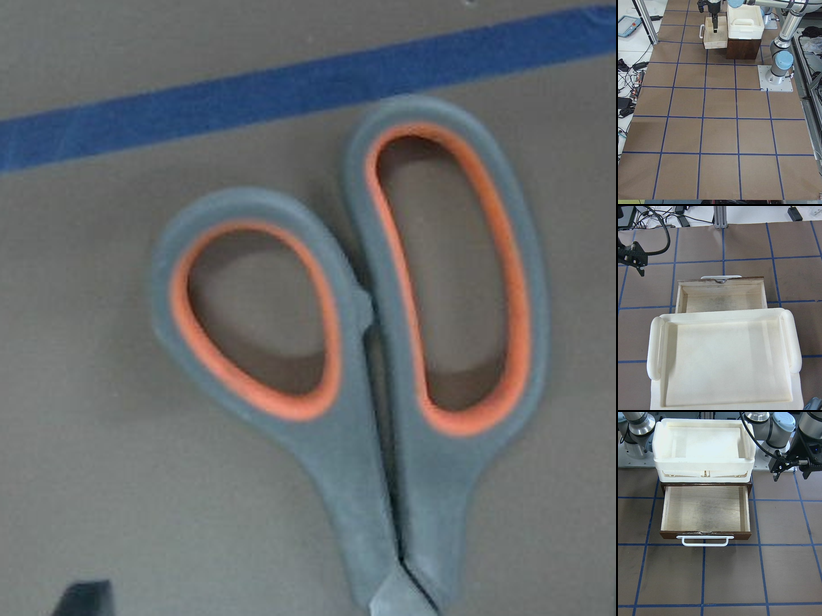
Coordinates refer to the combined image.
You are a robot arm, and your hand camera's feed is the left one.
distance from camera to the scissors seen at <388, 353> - 16.7 centimeters.
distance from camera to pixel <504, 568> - 18.7 centimeters.
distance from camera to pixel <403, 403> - 16.8 centimeters.
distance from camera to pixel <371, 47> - 16.4 centimeters.
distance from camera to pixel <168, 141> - 16.6 centimeters.
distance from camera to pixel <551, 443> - 18.2 centimeters.
